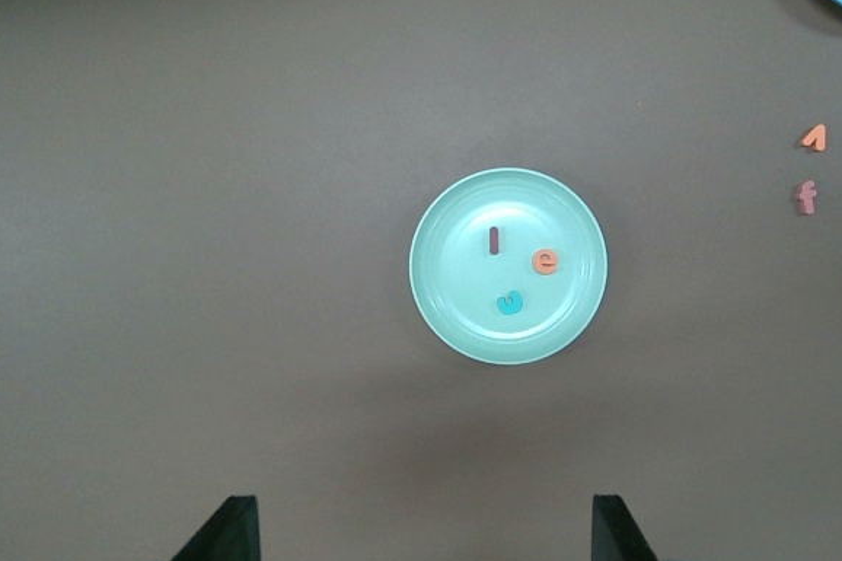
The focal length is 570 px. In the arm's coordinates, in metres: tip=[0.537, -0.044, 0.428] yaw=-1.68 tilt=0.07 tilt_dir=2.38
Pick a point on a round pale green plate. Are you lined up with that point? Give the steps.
Round pale green plate: pixel (463, 283)
Going straight down, the gripper lands at: (471, 293)
Offset right in the image ~ -0.007 m
Offset up in the image ~ 0.011 m
Image right, in the arm's axes = (cos(yaw), sin(yaw)) = (cos(-1.68), sin(-1.68)) = (-0.109, -0.994)
Image up, in the arm's axes = (-sin(yaw), cos(yaw)) = (0.994, -0.109)
Move = offset right * image right + offset up * image up = -0.007 * (-0.109, -0.994) + 0.011 * (0.994, -0.109) = (0.012, 0.006) m
Target = tip + move = (0.537, -0.044) + (0.012, 0.006) = (0.549, -0.038) m
Length of the move = sqrt(0.012**2 + 0.006**2) = 0.013 m
Lined up (within 0.02 m)? 0.013 < 0.02, so yes
